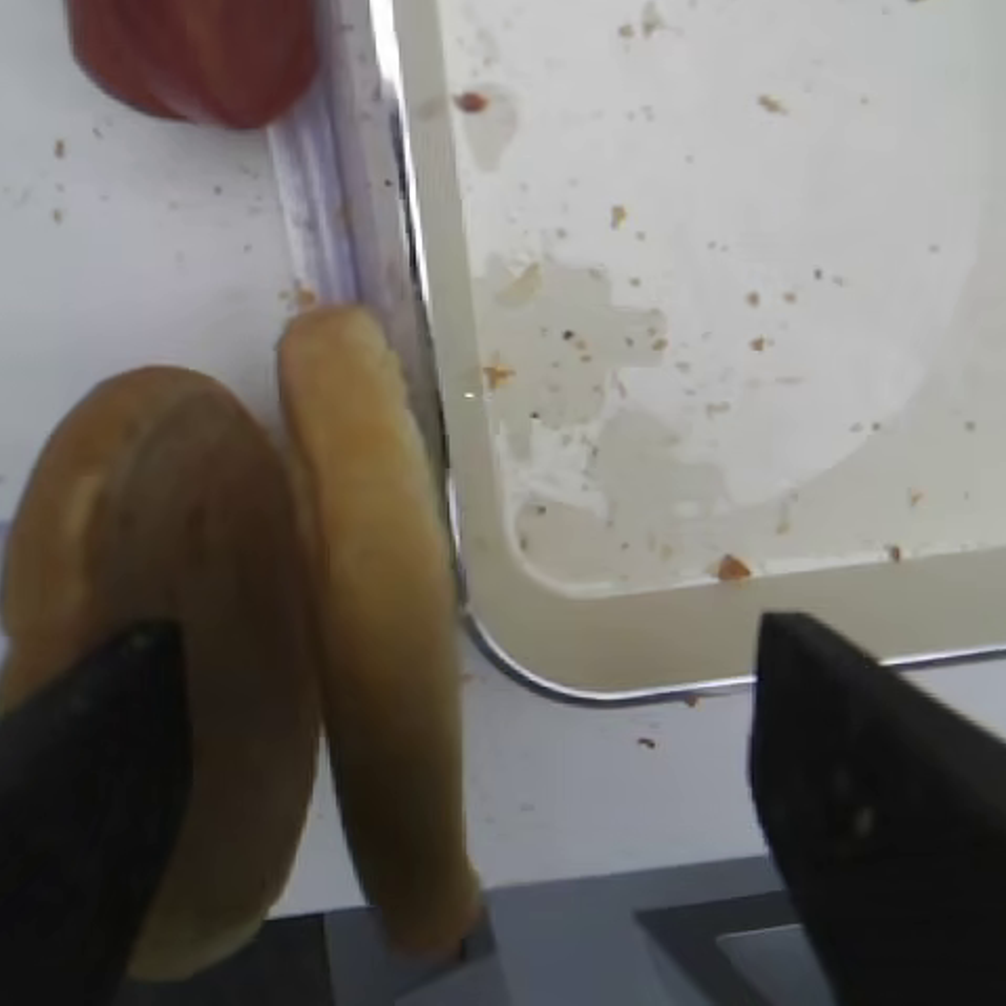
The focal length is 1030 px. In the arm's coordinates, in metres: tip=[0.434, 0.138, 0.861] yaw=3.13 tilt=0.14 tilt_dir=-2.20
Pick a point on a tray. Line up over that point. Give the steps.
Tray: at (778, 292)
Spot straight below the gripper: (472, 690)
Gap right in the picture ≈ 0.066 m
Gap up in the picture ≈ 0.037 m
Picture right, in the arm's axes = (cos(yaw), sin(yaw)) = (cos(3.13), sin(3.13)) = (-1.000, 0.012)
Picture up, in the arm's axes = (-sin(yaw), cos(yaw)) = (-0.012, -1.000)
Move = gap right × picture right + gap up × picture up = 0.066 × (-1.000, 0.012) + 0.037 × (-0.012, -1.000) = (-0.066, -0.036) m
Goal = tip + move = (0.434, 0.138) + (-0.066, -0.036) = (0.368, 0.102) m
Length of the move = √((-0.066)² + (-0.036)²) = 0.075 m
Lined up before the move (within 0.02 m)? 0.075 ≥ 0.02, so no
